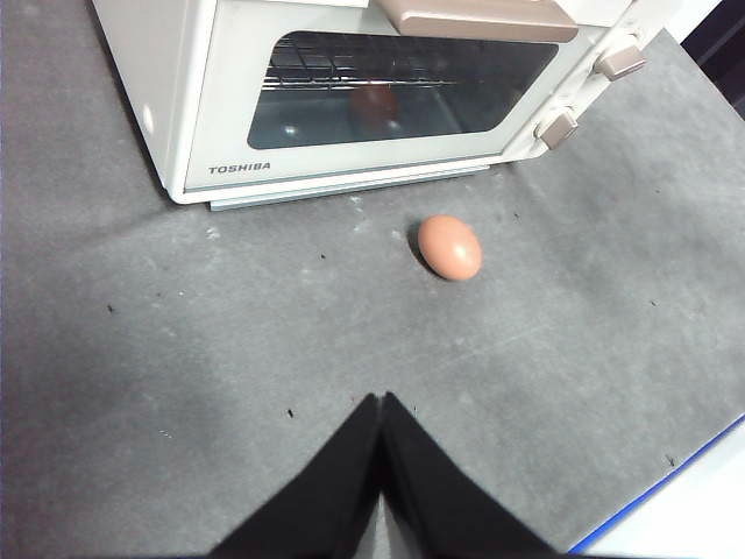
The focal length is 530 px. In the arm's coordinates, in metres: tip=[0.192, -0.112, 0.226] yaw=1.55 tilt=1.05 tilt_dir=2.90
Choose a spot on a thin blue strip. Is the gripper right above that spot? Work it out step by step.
Thin blue strip: at (658, 487)
Going straight down, the gripper lands: below the image
Offset right in the image: about 0.315 m
Offset up in the image: about 0.072 m
Image right, in the arm's axes = (cos(yaw), sin(yaw)) = (cos(1.55), sin(1.55)) = (0.021, 1.000)
Image up, in the arm's axes = (-sin(yaw), cos(yaw)) = (-1.000, 0.021)
Move = offset right * image right + offset up * image up = 0.315 * (0.021, 1.000) + 0.072 * (-1.000, 0.021) = (-0.065, 0.317) m
Target = tip + move = (0.192, -0.112) + (-0.065, 0.317) = (0.127, 0.205) m
Length of the move = sqrt((-0.065)^2 + 0.317^2) = 0.324 m
Lined up (within 0.02 m)? 0.324 >= 0.02, so no
